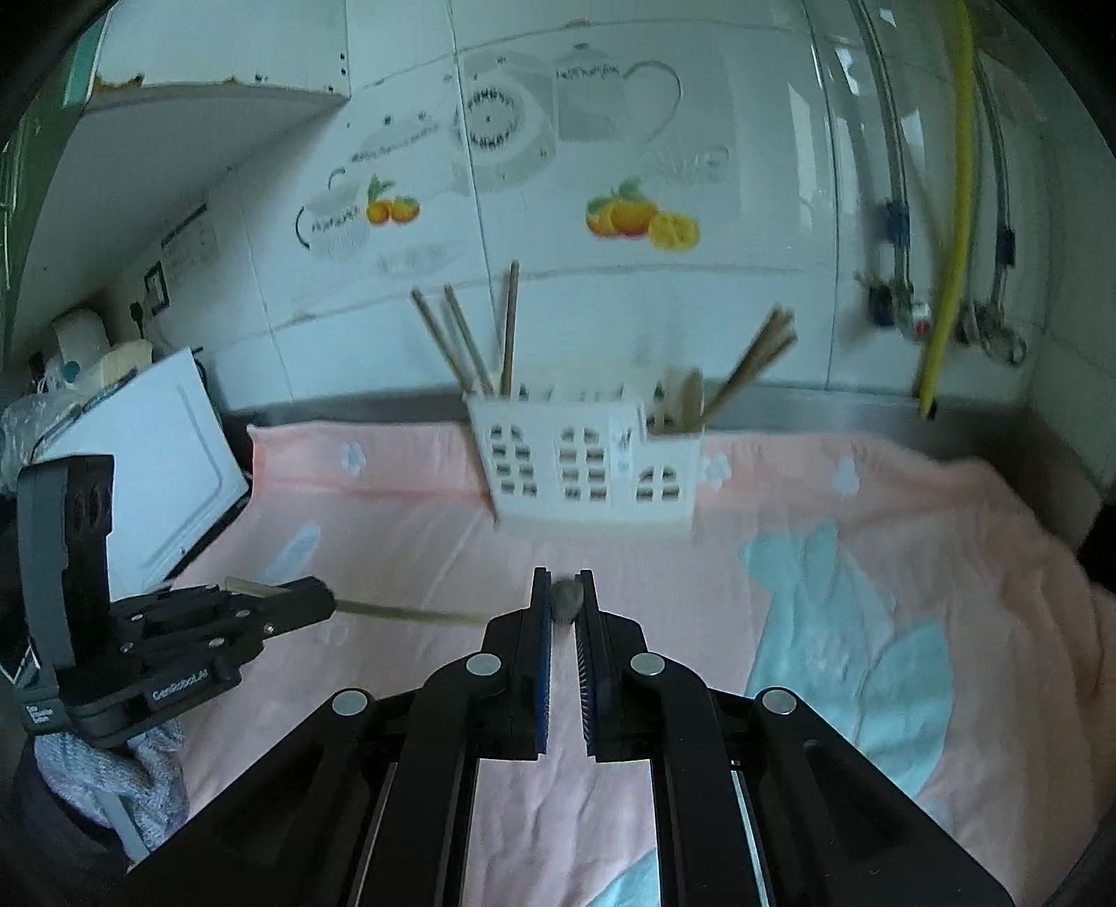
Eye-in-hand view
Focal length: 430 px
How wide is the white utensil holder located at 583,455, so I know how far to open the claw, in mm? 188 mm
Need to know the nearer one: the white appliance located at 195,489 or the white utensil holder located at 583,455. The white utensil holder
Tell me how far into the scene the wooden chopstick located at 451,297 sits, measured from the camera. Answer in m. 0.386 m
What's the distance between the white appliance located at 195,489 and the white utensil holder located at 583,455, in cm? 53.1 cm
